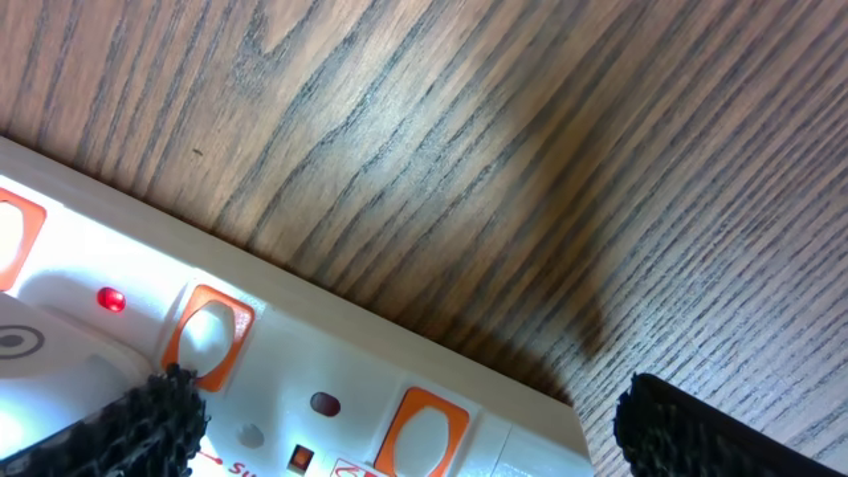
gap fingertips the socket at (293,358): 30 millimetres
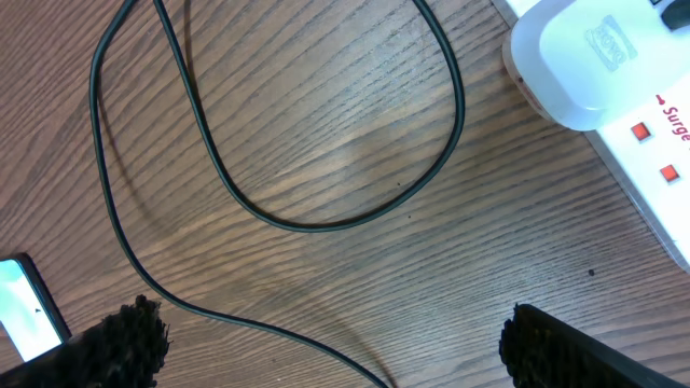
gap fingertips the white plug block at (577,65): 113 millimetres
